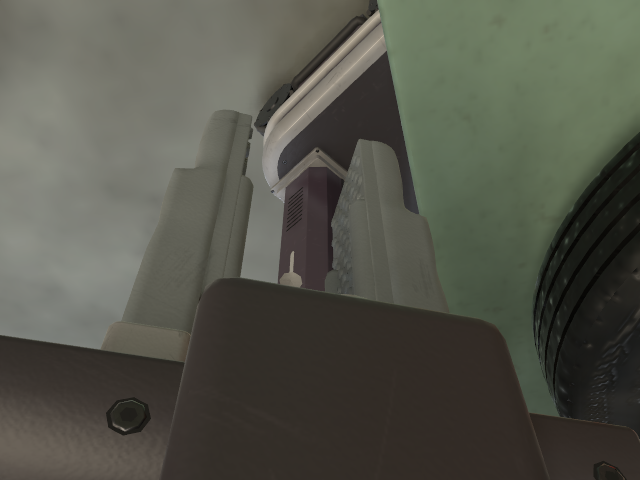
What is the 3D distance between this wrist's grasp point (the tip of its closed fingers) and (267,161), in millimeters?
902

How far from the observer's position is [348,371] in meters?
0.05

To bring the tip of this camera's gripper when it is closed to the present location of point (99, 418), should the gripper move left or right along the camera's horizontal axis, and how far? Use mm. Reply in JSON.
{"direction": "left", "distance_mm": 18}

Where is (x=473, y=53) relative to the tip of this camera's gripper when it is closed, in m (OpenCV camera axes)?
(0.085, -0.077, 0.141)

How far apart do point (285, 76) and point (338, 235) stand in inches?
43.47

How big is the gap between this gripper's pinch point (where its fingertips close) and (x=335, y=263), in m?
0.03

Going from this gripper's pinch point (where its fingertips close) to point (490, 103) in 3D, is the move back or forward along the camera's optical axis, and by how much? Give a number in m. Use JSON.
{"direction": "forward", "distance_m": 0.159}

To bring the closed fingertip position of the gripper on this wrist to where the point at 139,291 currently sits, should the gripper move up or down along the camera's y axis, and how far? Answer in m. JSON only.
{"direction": "down", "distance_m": 0.027}

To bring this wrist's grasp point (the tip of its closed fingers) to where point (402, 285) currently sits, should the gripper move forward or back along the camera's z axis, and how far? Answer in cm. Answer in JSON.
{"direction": "back", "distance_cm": 4.8}

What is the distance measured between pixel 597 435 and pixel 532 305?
0.31 metres

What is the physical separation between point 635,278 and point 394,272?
212 mm

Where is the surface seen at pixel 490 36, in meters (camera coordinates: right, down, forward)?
(0.086, -0.102, 0.293)

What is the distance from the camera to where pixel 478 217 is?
365 mm

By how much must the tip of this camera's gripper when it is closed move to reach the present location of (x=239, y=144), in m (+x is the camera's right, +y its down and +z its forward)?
(-0.012, -0.003, -0.023)

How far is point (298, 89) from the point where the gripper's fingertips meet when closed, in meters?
0.92

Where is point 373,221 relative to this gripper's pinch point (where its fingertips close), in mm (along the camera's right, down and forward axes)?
(18, 15, -33)

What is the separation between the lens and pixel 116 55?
1171 mm

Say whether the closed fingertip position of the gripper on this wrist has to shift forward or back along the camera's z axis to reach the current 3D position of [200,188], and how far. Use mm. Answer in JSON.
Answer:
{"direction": "back", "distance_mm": 41}

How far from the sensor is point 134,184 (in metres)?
1.37

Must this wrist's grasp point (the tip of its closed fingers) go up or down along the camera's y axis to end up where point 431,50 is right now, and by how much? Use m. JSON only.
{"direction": "up", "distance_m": 0.078}
